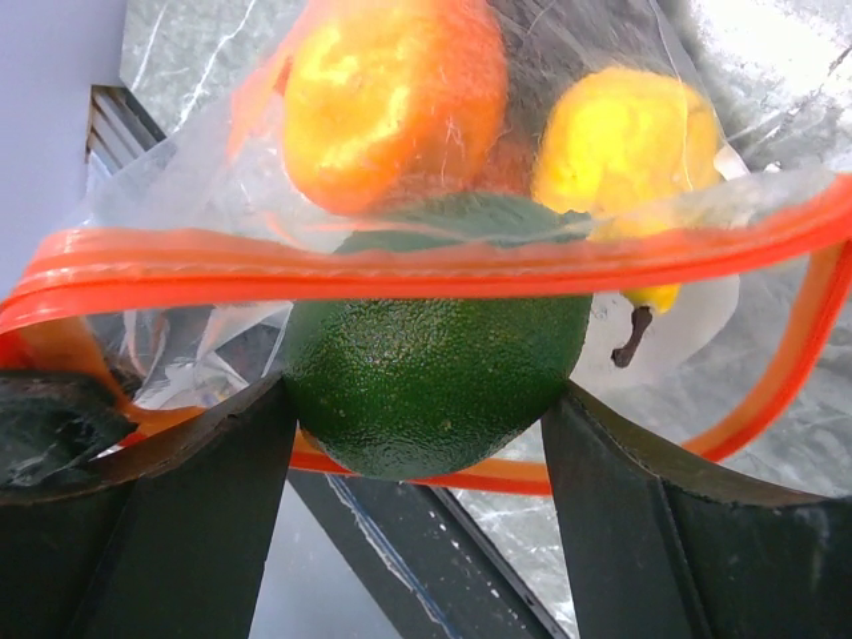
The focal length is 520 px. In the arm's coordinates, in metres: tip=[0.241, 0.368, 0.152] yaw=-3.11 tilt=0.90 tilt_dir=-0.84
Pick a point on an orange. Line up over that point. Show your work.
Orange: at (394, 93)
Where the gripper would land: (417, 381)
Error right in the picture ≈ -0.023 m
Error up in the picture ≈ 0.082 m
Picture right, in the arm's axes = (cos(yaw), sin(yaw)) = (cos(-3.11), sin(-3.11)) = (-1.000, -0.032)
Picture up, in the arm's axes = (-sin(yaw), cos(yaw)) = (0.032, -1.000)
Move = error right × picture right + error up × picture up = -0.023 × (-1.000, -0.032) + 0.082 × (0.032, -1.000) = (0.026, -0.081) m
New position = tip + move = (0.241, 0.368) + (0.026, -0.081) = (0.267, 0.287) m
Distance to move = √(0.026² + (-0.081)²) = 0.085 m
Lined up before the move (within 0.02 m)? 0.085 ≥ 0.02, so no
